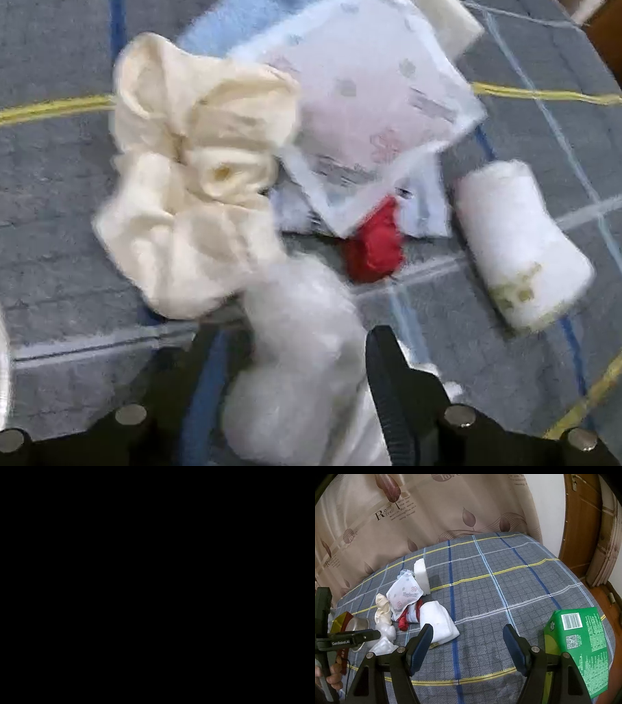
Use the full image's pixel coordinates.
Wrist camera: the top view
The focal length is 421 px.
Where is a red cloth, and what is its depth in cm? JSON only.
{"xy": [374, 246], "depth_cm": 16.8}
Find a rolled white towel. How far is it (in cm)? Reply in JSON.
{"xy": [521, 250], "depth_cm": 17.7}
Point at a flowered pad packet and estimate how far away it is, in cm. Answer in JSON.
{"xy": [370, 106], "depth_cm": 15.8}
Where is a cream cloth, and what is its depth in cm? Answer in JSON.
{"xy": [192, 188], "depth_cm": 13.6}
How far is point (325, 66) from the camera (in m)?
0.153
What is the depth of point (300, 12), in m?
0.154
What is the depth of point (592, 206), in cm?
26.1
